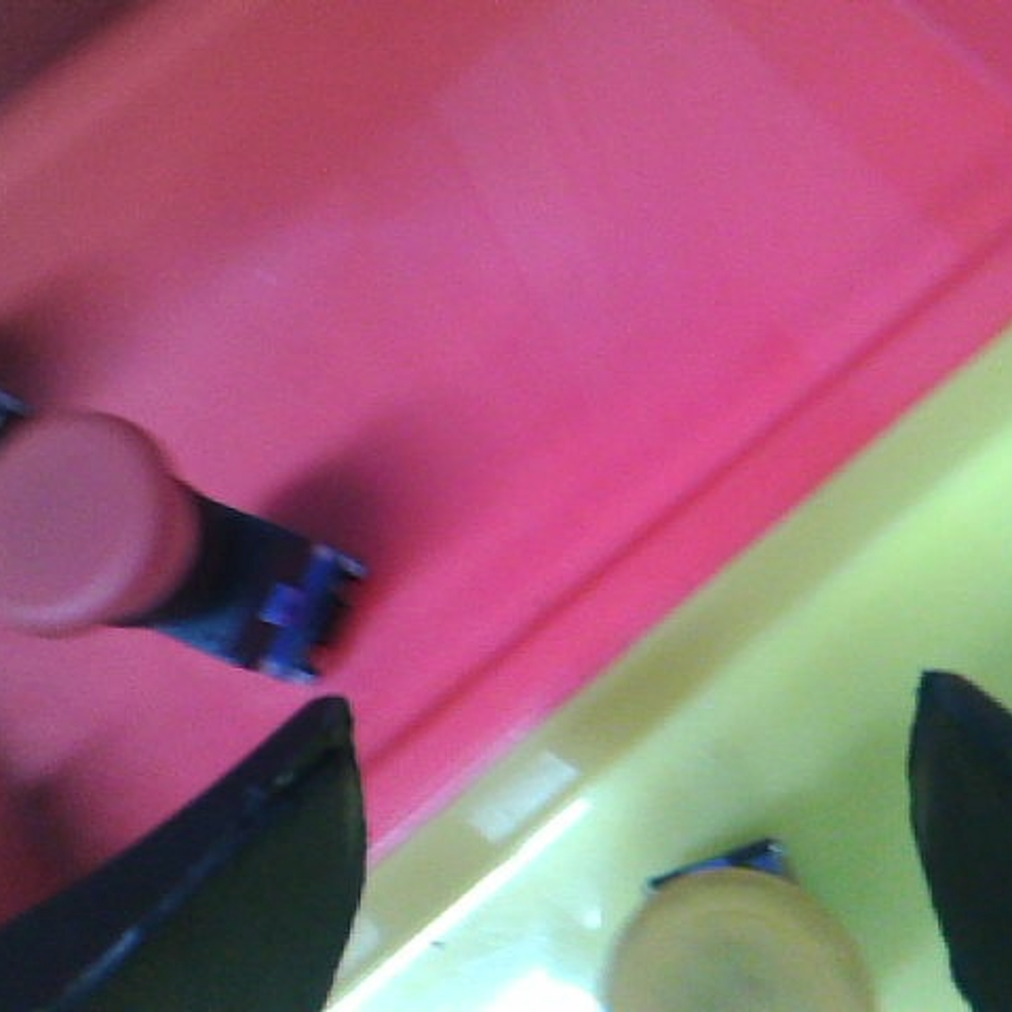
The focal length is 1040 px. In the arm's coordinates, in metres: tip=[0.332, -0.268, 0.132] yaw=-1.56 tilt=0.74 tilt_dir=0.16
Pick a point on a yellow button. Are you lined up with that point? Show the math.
Yellow button: pixel (736, 951)
Spot straight below the gripper: (727, 823)
Gap right in the image ≈ 0.006 m
Gap up in the image ≈ -0.020 m
Image right, in the arm's axes = (cos(yaw), sin(yaw)) = (cos(-1.56), sin(-1.56)) = (0.011, -1.000)
Image up, in the arm's axes = (-sin(yaw), cos(yaw)) = (1.000, 0.011)
Move = gap right × image right + gap up × image up = 0.006 × (0.011, -1.000) + (-0.020) × (1.000, 0.011) = (-0.020, -0.006) m
Goal = tip + move = (0.332, -0.268) + (-0.020, -0.006) = (0.312, -0.274) m
Length of the move = √((-0.020)² + (-0.006)²) = 0.021 m
Lined up (within 0.02 m)? 0.021 ≥ 0.02, so no
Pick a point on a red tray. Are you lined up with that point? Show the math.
Red tray: pixel (652, 254)
Spot straight below the gripper: (727, 823)
Gap right in the image ≈ -0.010 m
Gap up in the image ≈ 0.134 m
Image right, in the arm's axes = (cos(yaw), sin(yaw)) = (cos(-1.56), sin(-1.56)) = (0.011, -1.000)
Image up, in the arm's axes = (-sin(yaw), cos(yaw)) = (1.000, 0.011)
Move = gap right × image right + gap up × image up = -0.010 × (0.011, -1.000) + 0.134 × (1.000, 0.011) = (0.134, 0.011) m
Goal = tip + move = (0.332, -0.268) + (0.134, 0.011) = (0.466, -0.257) m
Length of the move = √(0.134² + 0.011²) = 0.134 m
Lined up (within 0.02 m)? 0.134 ≥ 0.02, so no
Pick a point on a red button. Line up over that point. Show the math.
Red button: pixel (72, 526)
Spot straight below the gripper: (727, 823)
Gap right in the image ≈ -0.099 m
Gap up in the image ≈ 0.046 m
Image right, in the arm's axes = (cos(yaw), sin(yaw)) = (cos(-1.56), sin(-1.56)) = (0.011, -1.000)
Image up, in the arm's axes = (-sin(yaw), cos(yaw)) = (1.000, 0.011)
Move = gap right × image right + gap up × image up = -0.099 × (0.011, -1.000) + 0.046 × (1.000, 0.011) = (0.045, 0.100) m
Goal = tip + move = (0.332, -0.268) + (0.045, 0.100) = (0.377, -0.168) m
Length of the move = √(0.045² + 0.100²) = 0.110 m
Already lined up (within 0.02 m)? 0.110 ≥ 0.02, so no
